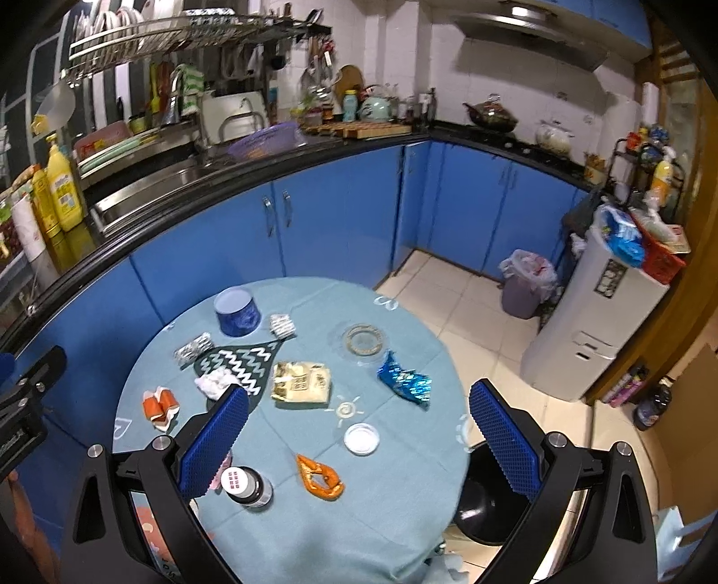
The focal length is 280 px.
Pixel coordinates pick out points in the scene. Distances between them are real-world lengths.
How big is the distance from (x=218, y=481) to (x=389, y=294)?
4.155 feet

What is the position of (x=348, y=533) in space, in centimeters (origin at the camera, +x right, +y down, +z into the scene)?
(-1.1, 24.8, 22.5)

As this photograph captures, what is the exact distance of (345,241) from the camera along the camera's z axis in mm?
1000

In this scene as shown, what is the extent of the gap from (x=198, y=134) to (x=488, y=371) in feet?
5.055

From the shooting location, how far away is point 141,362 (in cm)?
37.9

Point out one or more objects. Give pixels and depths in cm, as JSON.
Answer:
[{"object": "littered table", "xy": [404, 507], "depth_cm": 24.8}]

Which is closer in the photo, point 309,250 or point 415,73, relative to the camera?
point 309,250

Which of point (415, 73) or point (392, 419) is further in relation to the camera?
point (415, 73)

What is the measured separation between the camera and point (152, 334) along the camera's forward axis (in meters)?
0.465

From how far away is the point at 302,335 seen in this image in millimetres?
444

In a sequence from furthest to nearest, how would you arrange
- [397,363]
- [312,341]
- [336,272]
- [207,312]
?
[336,272] > [207,312] > [312,341] > [397,363]

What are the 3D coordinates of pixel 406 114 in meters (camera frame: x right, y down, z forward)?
(0.305, -1.211, 1.435)

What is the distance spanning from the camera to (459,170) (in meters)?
1.288

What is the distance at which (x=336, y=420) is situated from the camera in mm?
335

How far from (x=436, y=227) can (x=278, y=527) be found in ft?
5.359

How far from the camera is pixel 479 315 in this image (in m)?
1.353

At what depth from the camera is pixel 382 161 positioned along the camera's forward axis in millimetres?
980

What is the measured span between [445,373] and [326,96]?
140.8 cm
